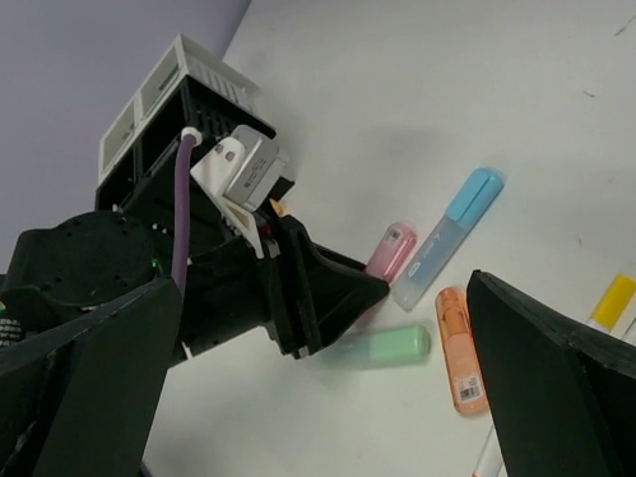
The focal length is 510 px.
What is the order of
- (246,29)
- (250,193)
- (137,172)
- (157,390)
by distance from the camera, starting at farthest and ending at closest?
(246,29), (137,172), (250,193), (157,390)

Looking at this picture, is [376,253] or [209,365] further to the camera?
[209,365]

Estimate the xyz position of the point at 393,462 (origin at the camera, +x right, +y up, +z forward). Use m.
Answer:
(0.051, -0.150, 0.340)

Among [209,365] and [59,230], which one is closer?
[59,230]

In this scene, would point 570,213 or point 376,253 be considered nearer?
point 570,213

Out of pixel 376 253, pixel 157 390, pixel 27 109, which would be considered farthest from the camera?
pixel 27 109

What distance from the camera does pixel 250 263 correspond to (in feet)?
1.071

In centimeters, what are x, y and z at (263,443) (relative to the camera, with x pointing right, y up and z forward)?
(-4.7, -17.5, 43.9)

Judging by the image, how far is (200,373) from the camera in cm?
54.7

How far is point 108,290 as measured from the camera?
24.1 cm

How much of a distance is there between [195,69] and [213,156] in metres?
0.308

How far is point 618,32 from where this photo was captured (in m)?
0.327

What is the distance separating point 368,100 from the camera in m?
0.504

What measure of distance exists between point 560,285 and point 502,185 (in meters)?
0.085

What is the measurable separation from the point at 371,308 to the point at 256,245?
0.133m

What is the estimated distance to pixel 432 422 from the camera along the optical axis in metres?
0.329

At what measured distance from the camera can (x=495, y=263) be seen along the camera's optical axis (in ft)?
1.103

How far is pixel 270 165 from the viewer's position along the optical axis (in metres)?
0.294

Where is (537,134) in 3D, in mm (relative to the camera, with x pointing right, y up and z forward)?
(156, 74, 347)

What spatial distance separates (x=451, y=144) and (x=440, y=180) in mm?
32

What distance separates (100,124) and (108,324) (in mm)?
743

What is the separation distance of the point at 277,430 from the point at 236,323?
151mm

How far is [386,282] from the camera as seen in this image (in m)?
0.391
